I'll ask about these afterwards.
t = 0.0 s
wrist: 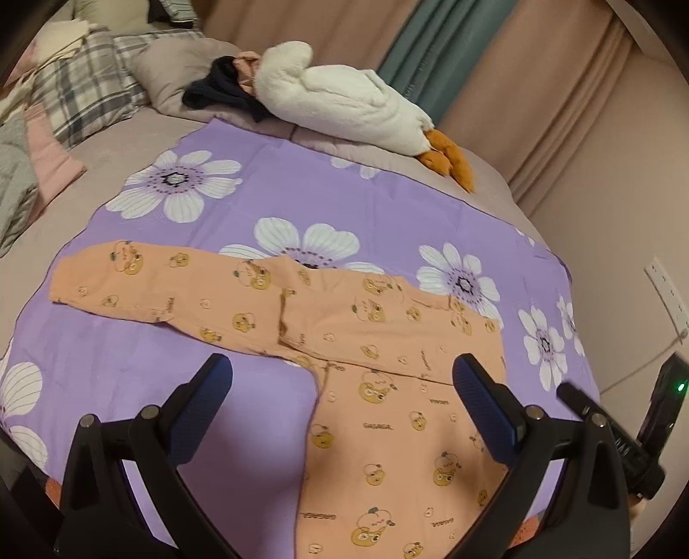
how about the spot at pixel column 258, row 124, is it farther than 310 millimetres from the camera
Yes.

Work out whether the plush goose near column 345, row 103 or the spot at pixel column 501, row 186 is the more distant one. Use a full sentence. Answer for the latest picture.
Between the plush goose near column 345, row 103 and the spot at pixel column 501, row 186, the one lying at greater depth is the spot at pixel column 501, row 186.

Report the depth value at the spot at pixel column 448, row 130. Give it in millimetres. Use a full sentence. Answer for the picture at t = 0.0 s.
From where the picture was taken, the spot at pixel column 448, row 130 is about 1167 millimetres away.

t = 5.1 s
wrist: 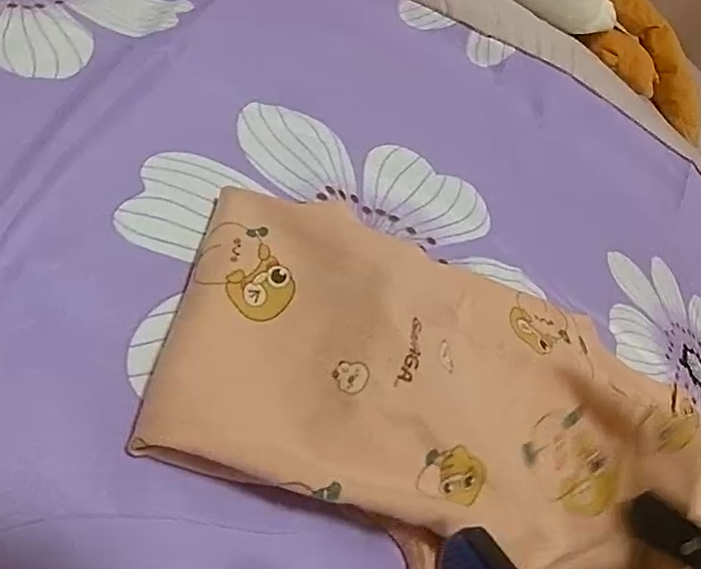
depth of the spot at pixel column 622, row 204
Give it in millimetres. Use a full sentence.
The spot at pixel column 622, row 204 sits 571 millimetres from the camera.

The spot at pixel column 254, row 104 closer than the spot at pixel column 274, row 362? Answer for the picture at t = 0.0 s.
No.

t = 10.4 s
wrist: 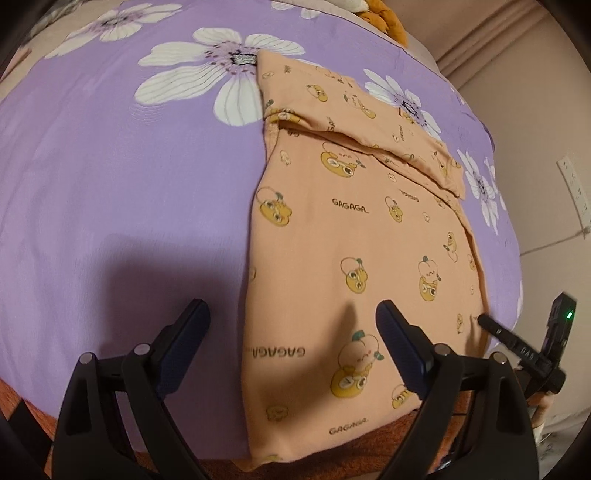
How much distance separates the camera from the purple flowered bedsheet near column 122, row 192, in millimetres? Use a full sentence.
The camera sees the purple flowered bedsheet near column 122, row 192 at a depth of 102 millimetres.

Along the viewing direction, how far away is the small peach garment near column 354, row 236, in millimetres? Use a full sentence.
Seen from the camera, the small peach garment near column 354, row 236 lies at a depth of 159 millimetres.

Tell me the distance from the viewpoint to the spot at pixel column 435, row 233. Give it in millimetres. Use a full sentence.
Seen from the camera, the spot at pixel column 435, row 233 lies at a depth of 221 millimetres.

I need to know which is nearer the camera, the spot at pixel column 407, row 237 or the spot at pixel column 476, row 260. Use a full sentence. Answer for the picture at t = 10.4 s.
Comparing the spot at pixel column 407, row 237 with the spot at pixel column 476, row 260, the nearer to the camera is the spot at pixel column 407, row 237.

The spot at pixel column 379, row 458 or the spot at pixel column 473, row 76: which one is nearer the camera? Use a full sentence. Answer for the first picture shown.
When the spot at pixel column 379, row 458 and the spot at pixel column 473, row 76 are compared by distance to the camera, the closer is the spot at pixel column 379, row 458.

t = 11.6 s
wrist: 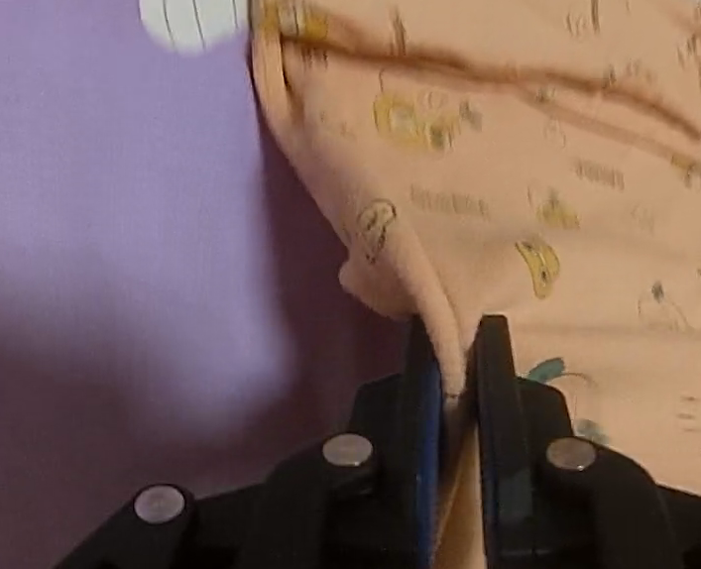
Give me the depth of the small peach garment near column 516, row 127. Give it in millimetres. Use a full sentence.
The distance between the lens and the small peach garment near column 516, row 127 is 247 millimetres.

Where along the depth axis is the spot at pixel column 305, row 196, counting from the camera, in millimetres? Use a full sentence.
The range from the camera to the spot at pixel column 305, row 196 is 202 millimetres.

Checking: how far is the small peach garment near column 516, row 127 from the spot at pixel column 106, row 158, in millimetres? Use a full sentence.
Between the small peach garment near column 516, row 127 and the spot at pixel column 106, row 158, the distance is 166 millimetres.

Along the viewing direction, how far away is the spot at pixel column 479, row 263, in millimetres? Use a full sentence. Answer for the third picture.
The spot at pixel column 479, row 263 sits 257 millimetres from the camera.

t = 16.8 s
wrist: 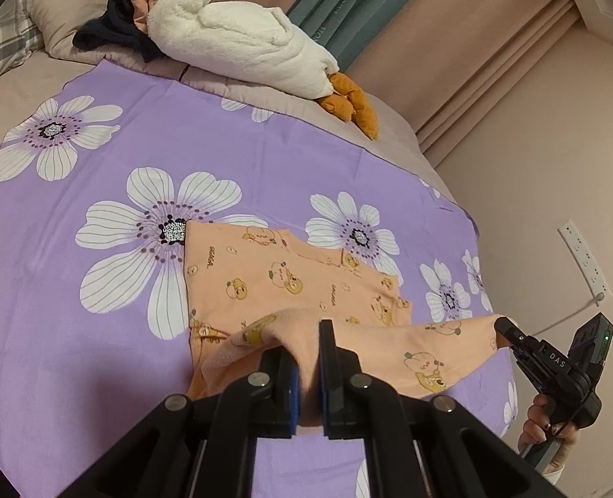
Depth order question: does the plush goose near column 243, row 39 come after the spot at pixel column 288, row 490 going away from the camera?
Yes.

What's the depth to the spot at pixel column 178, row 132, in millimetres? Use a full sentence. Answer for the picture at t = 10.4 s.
The range from the camera to the spot at pixel column 178, row 132 is 131 millimetres.

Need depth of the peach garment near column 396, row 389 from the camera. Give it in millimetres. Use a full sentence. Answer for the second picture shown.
The peach garment near column 396, row 389 has a depth from the camera of 218 millimetres.

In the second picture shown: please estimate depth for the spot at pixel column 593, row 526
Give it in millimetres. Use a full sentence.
Relative to the camera, the spot at pixel column 593, row 526 sits at a depth of 231 millimetres.

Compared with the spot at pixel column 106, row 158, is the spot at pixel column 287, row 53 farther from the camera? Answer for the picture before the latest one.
Yes.

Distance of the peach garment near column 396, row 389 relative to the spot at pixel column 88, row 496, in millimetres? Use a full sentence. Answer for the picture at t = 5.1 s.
Measured point to point, the spot at pixel column 88, row 496 and the peach garment near column 396, row 389 are 112 millimetres apart.

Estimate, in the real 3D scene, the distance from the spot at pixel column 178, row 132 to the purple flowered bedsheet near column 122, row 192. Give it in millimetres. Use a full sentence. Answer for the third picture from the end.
The actual distance between the spot at pixel column 178, row 132 and the purple flowered bedsheet near column 122, row 192 is close to 59 millimetres.

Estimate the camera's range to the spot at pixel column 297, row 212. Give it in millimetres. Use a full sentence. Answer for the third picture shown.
In camera coordinates, the spot at pixel column 297, row 212 has a depth of 143 millimetres.

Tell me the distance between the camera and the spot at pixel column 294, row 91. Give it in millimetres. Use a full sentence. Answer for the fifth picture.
The depth at the spot at pixel column 294, row 91 is 614 millimetres.

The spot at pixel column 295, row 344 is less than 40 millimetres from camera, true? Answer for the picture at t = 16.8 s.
No.

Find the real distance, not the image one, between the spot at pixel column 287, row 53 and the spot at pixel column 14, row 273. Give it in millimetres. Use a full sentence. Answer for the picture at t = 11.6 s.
The distance of the spot at pixel column 287, row 53 from the spot at pixel column 14, row 273 is about 122 millimetres.

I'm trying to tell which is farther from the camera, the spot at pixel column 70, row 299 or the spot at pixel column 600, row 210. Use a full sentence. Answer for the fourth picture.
Seen from the camera, of the spot at pixel column 70, row 299 and the spot at pixel column 600, row 210 the further one is the spot at pixel column 600, row 210.

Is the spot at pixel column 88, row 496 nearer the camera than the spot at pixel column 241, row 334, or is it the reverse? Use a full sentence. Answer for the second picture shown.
Comparing the spot at pixel column 88, row 496 with the spot at pixel column 241, row 334, the nearer to the camera is the spot at pixel column 88, row 496.

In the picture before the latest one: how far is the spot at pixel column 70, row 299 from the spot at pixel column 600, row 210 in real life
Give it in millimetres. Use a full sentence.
The spot at pixel column 600, row 210 and the spot at pixel column 70, row 299 are 214 millimetres apart.

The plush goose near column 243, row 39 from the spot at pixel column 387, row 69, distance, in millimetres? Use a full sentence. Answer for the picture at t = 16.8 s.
A straight line from the plush goose near column 243, row 39 to the spot at pixel column 387, row 69 would be 1016 millimetres long.

